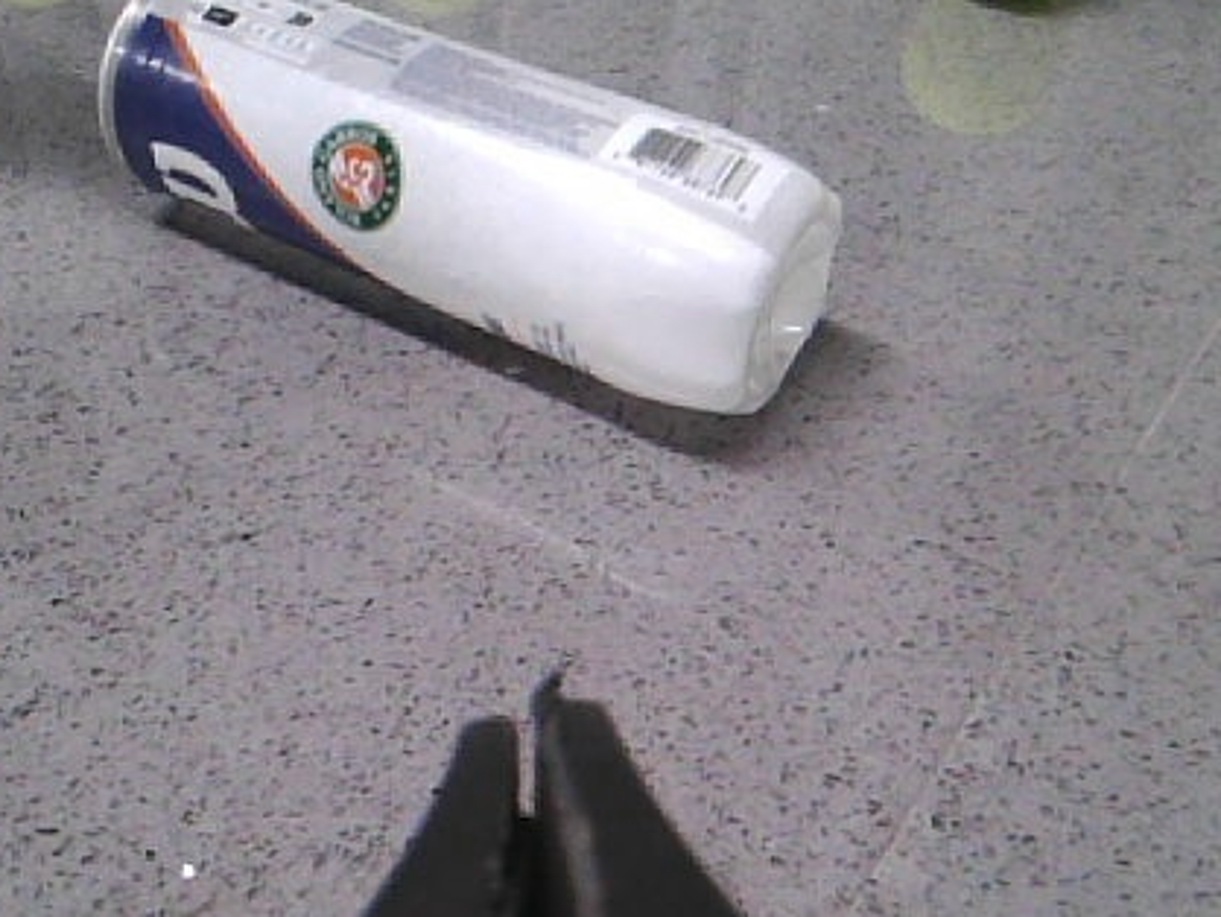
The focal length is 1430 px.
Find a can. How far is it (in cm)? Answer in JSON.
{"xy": [620, 238], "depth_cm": 35.0}
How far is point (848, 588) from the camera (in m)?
0.35
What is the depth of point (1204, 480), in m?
0.38
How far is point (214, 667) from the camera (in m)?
0.32
